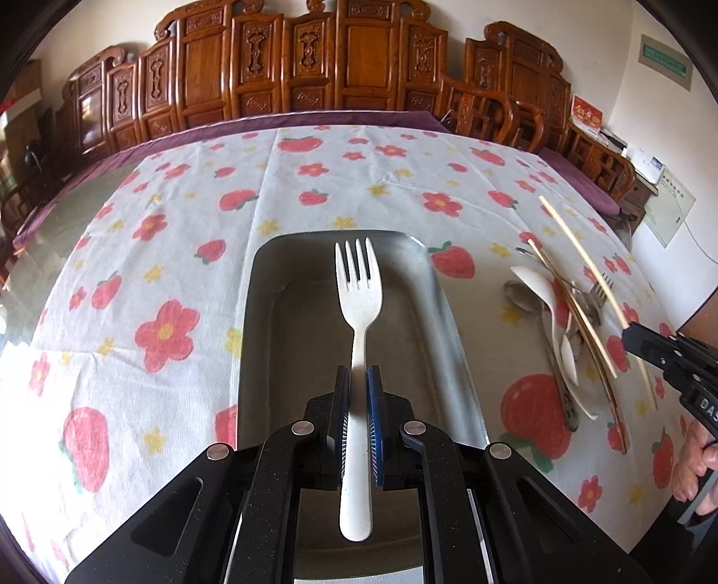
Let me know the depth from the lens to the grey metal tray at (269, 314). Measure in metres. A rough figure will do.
0.21 metres
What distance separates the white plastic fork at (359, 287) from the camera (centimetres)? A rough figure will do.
16 centimetres
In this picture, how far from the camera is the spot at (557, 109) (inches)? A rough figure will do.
36 inches
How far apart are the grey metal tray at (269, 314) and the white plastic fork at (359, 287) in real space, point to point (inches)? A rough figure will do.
3 inches
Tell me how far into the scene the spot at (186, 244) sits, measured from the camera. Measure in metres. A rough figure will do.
0.26 metres
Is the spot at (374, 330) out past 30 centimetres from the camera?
No
